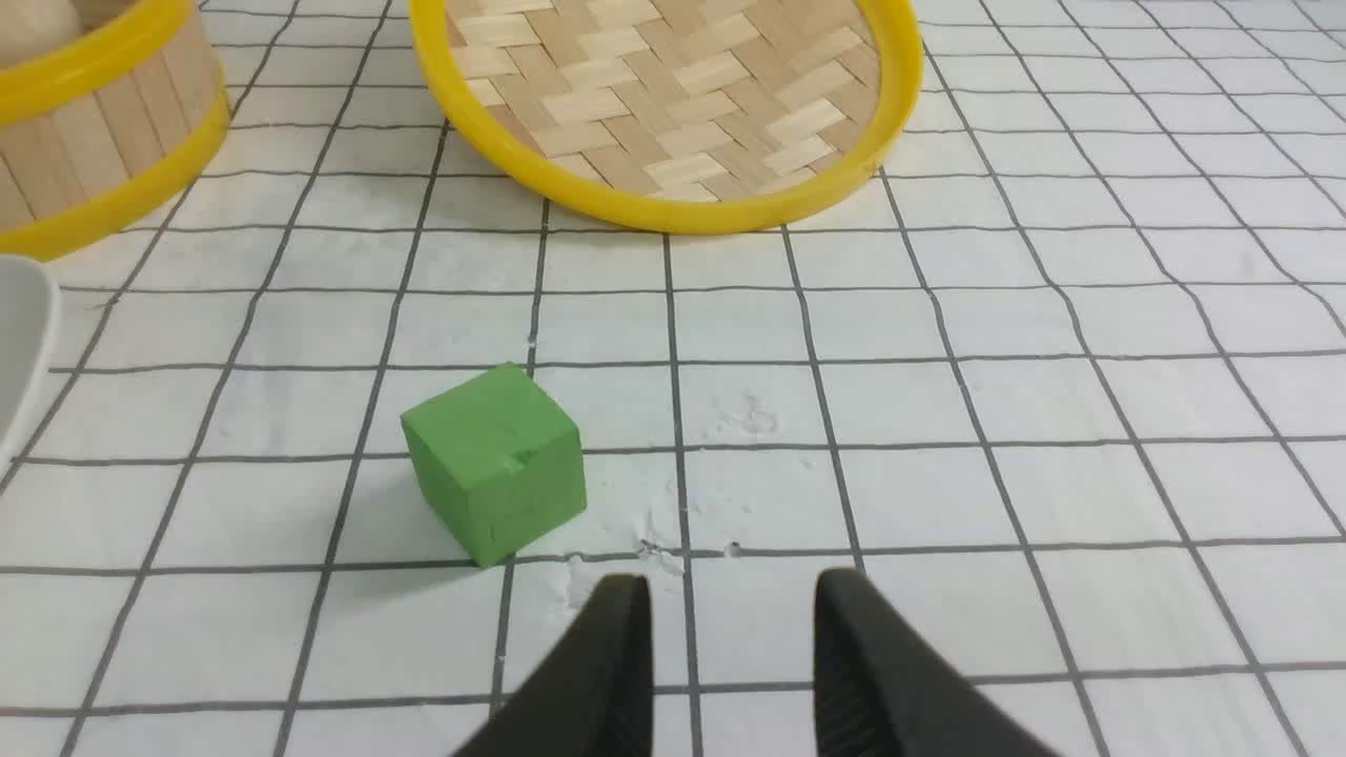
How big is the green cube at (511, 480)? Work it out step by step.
Actual size ≈ 4.6 cm
Endpoints: (456, 387), (543, 534)
Size in pixels = √((543 − 456)² + (534 − 387)²) = 171 px
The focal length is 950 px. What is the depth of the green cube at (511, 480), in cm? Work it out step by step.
Distance = focal length × actual size / size in pixels = 950 × 4.6 / 171 = 25.6 cm
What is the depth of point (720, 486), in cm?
28.0
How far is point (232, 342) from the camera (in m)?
0.319
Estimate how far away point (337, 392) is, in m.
0.304
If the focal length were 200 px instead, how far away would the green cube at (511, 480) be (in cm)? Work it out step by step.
Distance = focal length × actual size / size in pixels = 200 × 4.6 / 171 = 5.4 cm
